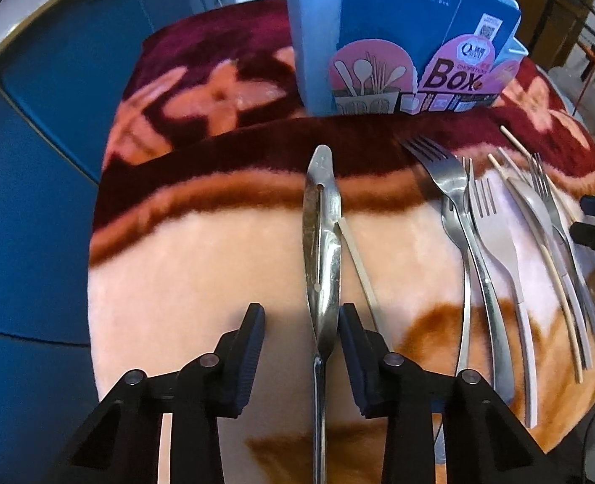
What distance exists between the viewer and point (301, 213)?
14.1 centimetres

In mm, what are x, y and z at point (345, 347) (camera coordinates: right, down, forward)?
(19, 41, 95)

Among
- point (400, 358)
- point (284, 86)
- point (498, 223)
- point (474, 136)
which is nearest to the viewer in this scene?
point (400, 358)

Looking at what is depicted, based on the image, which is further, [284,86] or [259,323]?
[284,86]

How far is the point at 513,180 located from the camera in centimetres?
12.7

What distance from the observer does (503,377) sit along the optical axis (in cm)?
9.3

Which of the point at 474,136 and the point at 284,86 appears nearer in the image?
the point at 474,136

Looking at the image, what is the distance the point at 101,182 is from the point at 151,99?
3.59 inches

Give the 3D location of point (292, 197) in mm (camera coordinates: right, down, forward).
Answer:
(-3, -25, 145)

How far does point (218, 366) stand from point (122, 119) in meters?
0.244

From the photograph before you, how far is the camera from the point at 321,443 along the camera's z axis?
0.100m

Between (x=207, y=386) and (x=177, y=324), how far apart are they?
0.236 ft

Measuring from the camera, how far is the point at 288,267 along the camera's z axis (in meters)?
0.133

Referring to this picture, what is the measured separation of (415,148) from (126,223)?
0.195 metres

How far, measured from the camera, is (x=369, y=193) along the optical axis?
14.1 cm

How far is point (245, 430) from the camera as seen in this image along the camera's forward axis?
106 mm

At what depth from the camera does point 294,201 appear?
0.144 meters

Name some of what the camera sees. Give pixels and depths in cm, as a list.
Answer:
- blue box (310, 40): 11.3 cm
- blanket (226, 259): 13.7 cm
- chopstick (358, 263): 12.9 cm
